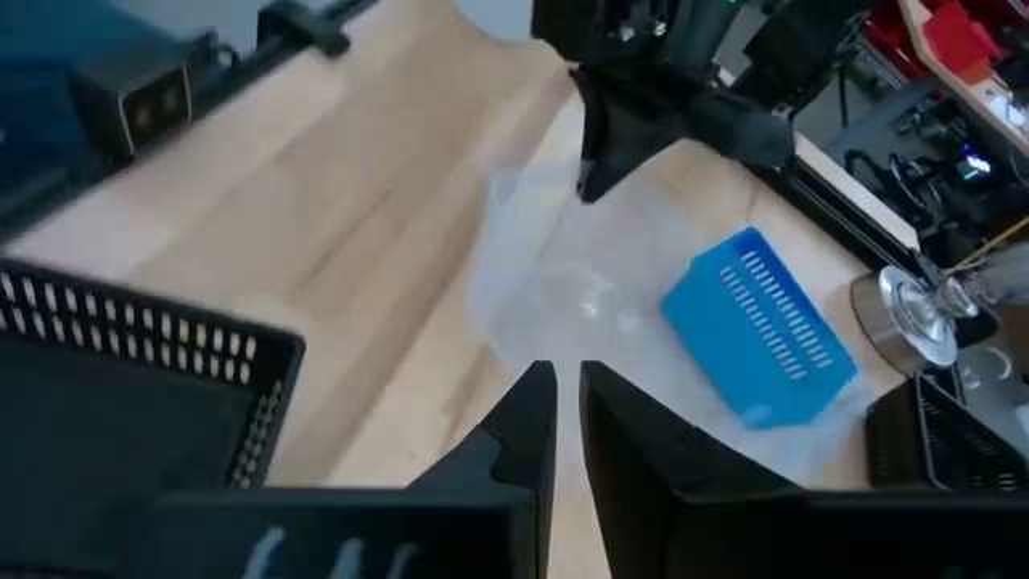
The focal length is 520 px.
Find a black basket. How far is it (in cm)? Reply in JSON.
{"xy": [944, 451], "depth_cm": 51.1}
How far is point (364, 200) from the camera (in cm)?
34.4
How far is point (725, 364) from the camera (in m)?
0.399
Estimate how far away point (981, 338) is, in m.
0.657
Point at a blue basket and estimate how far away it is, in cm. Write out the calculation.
Pixel: (724, 320)
Opposite edges: (698, 256), (815, 416)
Size in the image = √((815 - 698)² + (416 - 256)²) = 198 px
Real size ≈ 14.9 cm
Depth = focal length × real size / size in the image = 520 × 14.9 / 198 = 39.1 cm
